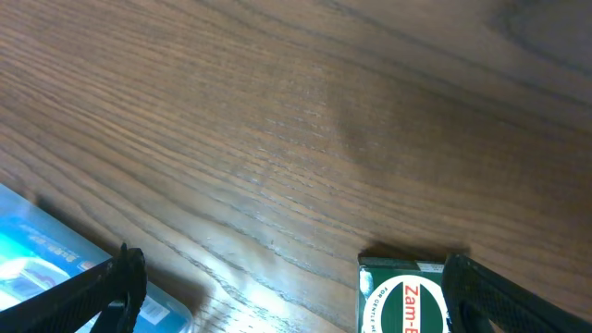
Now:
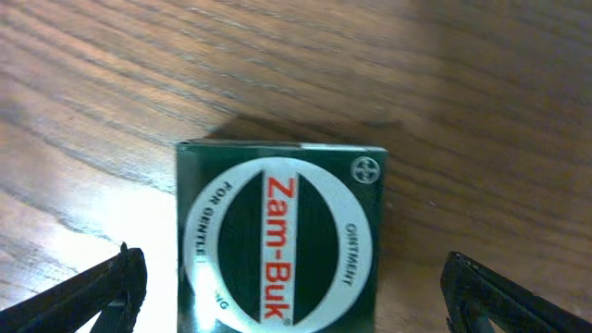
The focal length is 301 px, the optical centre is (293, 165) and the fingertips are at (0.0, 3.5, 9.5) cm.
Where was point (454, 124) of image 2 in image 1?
[504, 251]
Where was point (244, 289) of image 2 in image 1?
out of view
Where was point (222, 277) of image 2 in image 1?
out of view
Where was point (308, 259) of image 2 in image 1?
[426, 326]
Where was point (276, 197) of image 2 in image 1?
[409, 295]
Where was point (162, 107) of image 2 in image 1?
[336, 237]
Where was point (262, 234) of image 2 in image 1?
[403, 313]
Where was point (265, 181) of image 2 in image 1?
[403, 287]
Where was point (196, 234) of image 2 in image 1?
[371, 311]
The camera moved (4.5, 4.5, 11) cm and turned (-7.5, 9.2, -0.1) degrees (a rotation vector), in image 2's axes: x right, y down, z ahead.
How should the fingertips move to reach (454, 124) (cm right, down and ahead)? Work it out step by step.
In image 1: (504, 251)
Lens distortion: small
Corrected for the turn = (504, 251) rotated by (7.5, -9.2, 0.1) degrees = (434, 204)
Parallax in y = 204 - 124 = 80 px
Pixels from centre = 204 - 165 = 39 px
Depth = (focal length * move down - pixels from centre * move ahead) / parallax = (301 * 4.5 - 39 * 11) / 80 = (1354.5 - 429) / 80 = 925.5 / 80 = 11.6 cm
Right of the camera = (x - centre x) * depth / focal length = (454 - 293) * 11.6 / 301 = 6.2 cm
Down from the camera = (y - centre y) * depth / focal length = (124 - 165) * 11.6 / 301 = -1.6 cm
From the fingertips = (right, down, depth) - fingertips = (6.2, -1.6, 11.6) - (0.0, 3.5, 9.5) = (6.2, -5.1, 2.1) cm
Would closing now pinch that exact spot? no
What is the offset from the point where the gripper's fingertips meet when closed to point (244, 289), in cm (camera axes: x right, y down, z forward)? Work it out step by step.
In image 1: out of view, so can't triangulate
Estimated depth: about 8.8 cm
Right of the camera = (x - centre x) * depth / focal length = (244 - 293) * 8.8 / 301 = -1.4 cm
Down from the camera = (y - centre y) * depth / focal length = (289 - 165) * 8.8 / 301 = 3.6 cm
From the fingertips = (right, down, depth) - fingertips = (-1.4, 3.6, 8.8) - (0.0, 3.5, 9.5) = (-1.4, 0.1, -0.7) cm
Would closing now pinch that exact spot? yes
